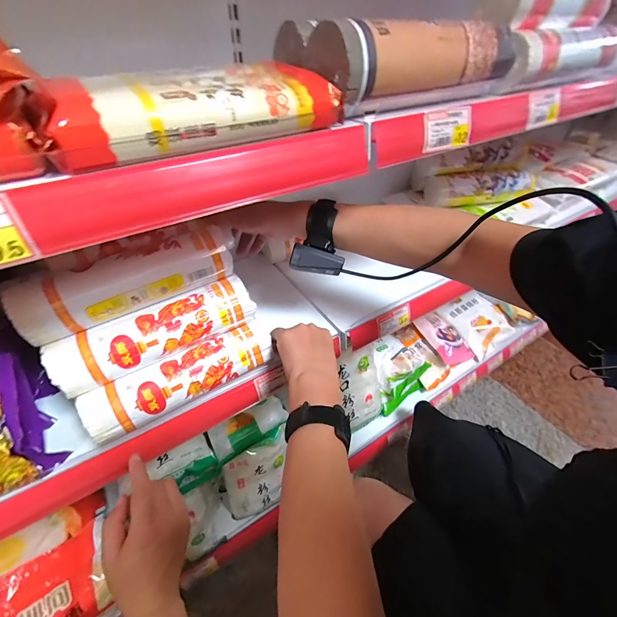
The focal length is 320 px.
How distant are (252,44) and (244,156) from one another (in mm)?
640

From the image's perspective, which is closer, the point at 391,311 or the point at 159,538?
the point at 159,538

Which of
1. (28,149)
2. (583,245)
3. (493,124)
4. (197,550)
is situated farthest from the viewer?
(197,550)

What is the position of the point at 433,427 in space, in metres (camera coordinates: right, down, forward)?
(0.236, 0.225, 0.608)

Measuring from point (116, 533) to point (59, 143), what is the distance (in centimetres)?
36.2

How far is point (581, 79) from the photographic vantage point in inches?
18.54

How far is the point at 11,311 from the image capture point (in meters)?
0.309

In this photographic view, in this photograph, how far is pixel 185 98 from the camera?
22.0cm

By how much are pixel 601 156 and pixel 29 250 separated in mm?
1283

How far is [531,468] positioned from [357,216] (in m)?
0.468

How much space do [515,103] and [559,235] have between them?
0.830ft

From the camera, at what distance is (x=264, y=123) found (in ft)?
0.819

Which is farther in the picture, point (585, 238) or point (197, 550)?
point (197, 550)

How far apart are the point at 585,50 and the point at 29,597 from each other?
1091mm

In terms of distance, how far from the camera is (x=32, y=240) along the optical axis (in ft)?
0.670

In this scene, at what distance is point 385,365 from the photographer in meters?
0.829

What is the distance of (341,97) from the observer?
0.886 ft

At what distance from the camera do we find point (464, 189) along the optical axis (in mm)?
681

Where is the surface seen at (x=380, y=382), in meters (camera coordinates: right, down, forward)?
(0.181, 0.186, 0.808)

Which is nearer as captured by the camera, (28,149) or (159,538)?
(28,149)

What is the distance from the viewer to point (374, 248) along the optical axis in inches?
15.86

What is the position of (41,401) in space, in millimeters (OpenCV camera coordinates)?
(-344, 121, 414)

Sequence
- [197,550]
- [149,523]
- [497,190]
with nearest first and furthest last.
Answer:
[149,523] < [197,550] < [497,190]
